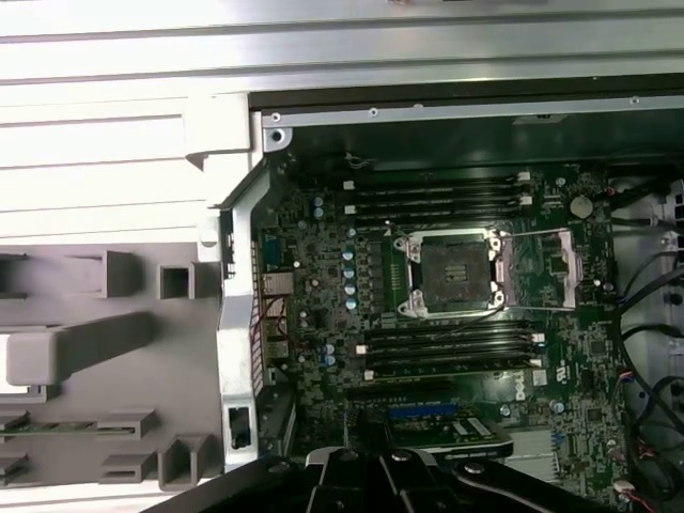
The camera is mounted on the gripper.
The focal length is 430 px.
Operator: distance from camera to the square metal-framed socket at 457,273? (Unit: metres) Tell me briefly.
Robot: 0.363 m or so.
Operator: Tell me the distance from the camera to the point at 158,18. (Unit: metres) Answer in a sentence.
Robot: The camera is 0.386 m from the point at 158,18.
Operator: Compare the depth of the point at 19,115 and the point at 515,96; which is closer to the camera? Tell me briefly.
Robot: Should be the point at 515,96.
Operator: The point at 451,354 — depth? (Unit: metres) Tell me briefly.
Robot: Roughly 0.362 m.
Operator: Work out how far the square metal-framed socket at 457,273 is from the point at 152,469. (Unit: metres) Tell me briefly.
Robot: Just about 0.312 m.
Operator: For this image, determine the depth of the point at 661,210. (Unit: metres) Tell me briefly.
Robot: About 0.388 m from the camera.
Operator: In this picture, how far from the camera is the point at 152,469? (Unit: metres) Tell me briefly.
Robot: 0.361 m.
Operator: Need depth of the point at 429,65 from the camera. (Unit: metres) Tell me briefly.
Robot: 0.390 m, roughly.
